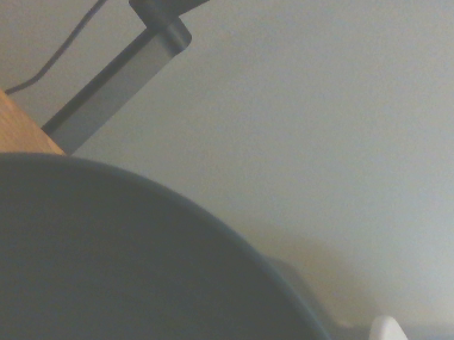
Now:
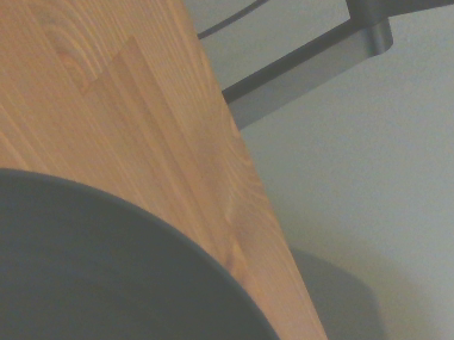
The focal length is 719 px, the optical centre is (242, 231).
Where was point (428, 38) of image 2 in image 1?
[250, 24]
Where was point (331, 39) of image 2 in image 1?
[135, 48]
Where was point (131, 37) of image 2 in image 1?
out of view
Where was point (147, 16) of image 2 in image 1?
out of view
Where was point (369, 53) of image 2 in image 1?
[173, 51]
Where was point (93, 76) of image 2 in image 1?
out of view
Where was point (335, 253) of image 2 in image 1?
[250, 240]
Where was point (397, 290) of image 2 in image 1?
[315, 258]
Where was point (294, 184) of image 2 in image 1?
[191, 186]
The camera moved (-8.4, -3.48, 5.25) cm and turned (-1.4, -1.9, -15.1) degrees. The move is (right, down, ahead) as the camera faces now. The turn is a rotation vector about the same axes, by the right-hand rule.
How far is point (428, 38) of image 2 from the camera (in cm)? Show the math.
Same point in image 1: (250, 24)
Lens distortion: small
With the camera's turn undone = (250, 24) rotated by (1.4, 1.9, 15.1) degrees = (330, 17)
Disparity in x = 330 - 428 = -98 px
Pixels from centre = 330 - 242 = 88 px
Depth = (focal length * move right - pixels from centre * move ahead) / disparity = (719 * (-8.4) - 88 * 5.25) / (-98) = (-6039.6 - 462) / (-98) = -6501.6 / (-98) = 66.3 cm
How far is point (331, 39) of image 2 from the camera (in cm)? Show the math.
Same point in image 1: (135, 48)
Lens distortion: small
With the camera's turn undone = (135, 48) rotated by (1.4, 1.9, 15.1) degrees = (212, 11)
Disparity in x = 212 - 331 = -119 px
Pixels from centre = 212 - 242 = -30 px
Depth = (focal length * move right - pixels from centre * move ahead) / disparity = (719 * (-8.4) - (-30) * 5.25) / (-119) = (-6039.6 - (-157.5)) / (-119) = -5882.1 / (-119) = 49.4 cm
